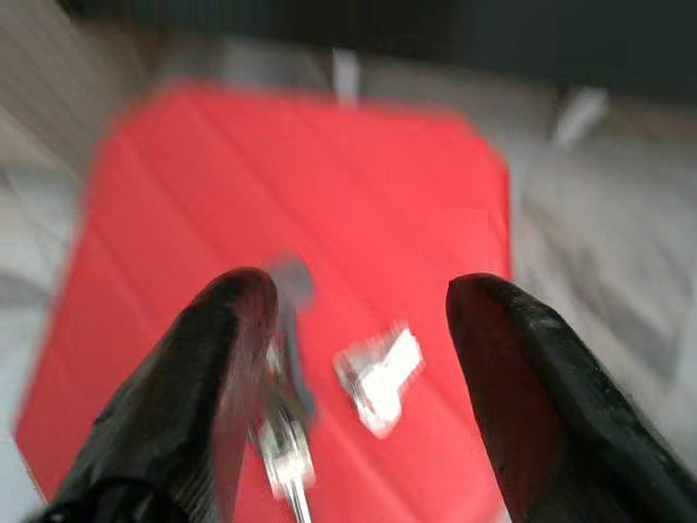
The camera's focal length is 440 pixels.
Is the keys at [286, 453] in front of the point at [619, 266], as seen from the camera? Return JSON.
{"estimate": true}

So how far away from us is the point at [383, 455] in this picture? (in millimeters) Return JSON.
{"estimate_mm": 224}

i need the depth for the point at [496, 118]
(in millimeters) Return JSON.
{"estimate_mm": 848}

Estimate the camera's range to the point at [211, 185]. (in millimeters) Return JSON.
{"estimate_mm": 274}

Estimate the distance between the camera and the point at [192, 348]. (in millimeters) Return JSON.
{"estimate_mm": 64}

Find the depth of the point at [97, 302]. (in millimeters) Return JSON.
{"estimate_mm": 249}

how far away is the point at [375, 186] from the camera in this shot
(in millimeters) Return JSON.
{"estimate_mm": 274}

